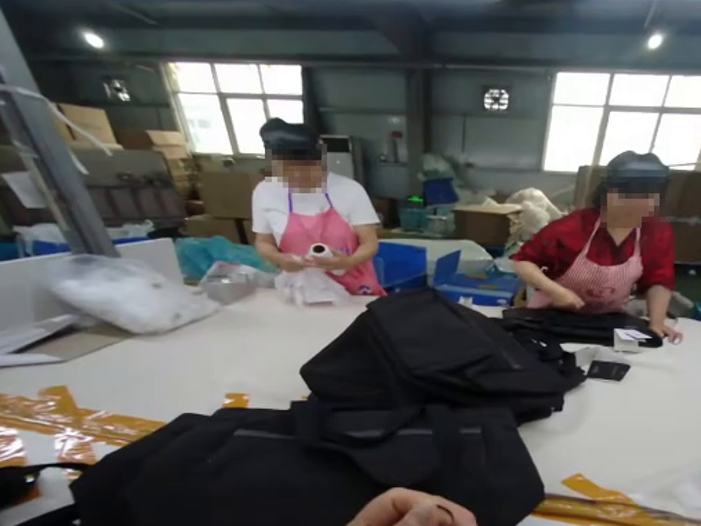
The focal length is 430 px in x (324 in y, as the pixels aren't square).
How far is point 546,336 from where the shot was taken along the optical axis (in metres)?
1.190

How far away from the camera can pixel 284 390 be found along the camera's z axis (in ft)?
3.583

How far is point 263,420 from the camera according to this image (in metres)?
0.747

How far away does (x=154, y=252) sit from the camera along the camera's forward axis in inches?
75.18

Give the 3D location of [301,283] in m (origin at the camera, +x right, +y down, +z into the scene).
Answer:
(-0.164, 0.118, 1.817)

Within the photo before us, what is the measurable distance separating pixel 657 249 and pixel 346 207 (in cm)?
114.3

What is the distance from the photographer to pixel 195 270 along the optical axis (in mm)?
3958

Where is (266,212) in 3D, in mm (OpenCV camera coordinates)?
(-276, -224, 1919)

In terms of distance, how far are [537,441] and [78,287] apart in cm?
158.0

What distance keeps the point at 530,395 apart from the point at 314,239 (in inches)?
49.94

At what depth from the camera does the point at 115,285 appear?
1.695 m

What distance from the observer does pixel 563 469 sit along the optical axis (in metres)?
0.636

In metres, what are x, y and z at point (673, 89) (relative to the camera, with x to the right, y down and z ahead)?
(5.269, -3.851, 6.867)

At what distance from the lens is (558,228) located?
1.393 m

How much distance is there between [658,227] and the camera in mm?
1231
